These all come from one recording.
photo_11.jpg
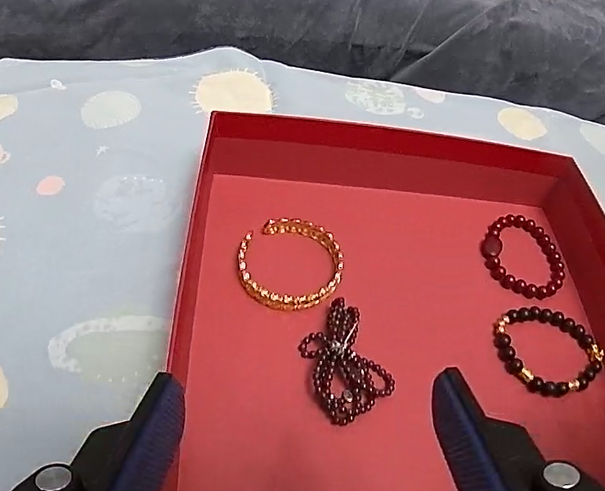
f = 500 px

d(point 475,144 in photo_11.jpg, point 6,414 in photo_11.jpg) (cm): 30.3
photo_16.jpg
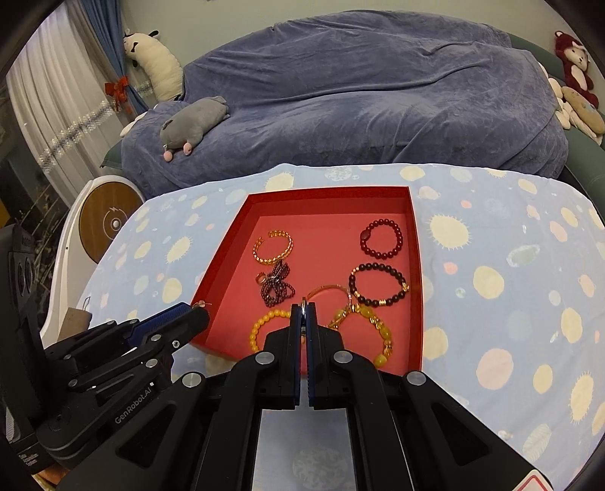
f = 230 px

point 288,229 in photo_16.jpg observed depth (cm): 35.4
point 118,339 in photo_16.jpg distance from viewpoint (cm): 11.7
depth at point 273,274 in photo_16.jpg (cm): 29.4
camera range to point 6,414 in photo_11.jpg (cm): 19.3
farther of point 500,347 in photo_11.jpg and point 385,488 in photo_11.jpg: point 500,347 in photo_11.jpg
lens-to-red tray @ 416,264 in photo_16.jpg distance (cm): 22.0
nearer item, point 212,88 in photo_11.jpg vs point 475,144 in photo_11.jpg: point 475,144 in photo_11.jpg
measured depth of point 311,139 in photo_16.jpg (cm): 77.7
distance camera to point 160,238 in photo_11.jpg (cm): 27.6
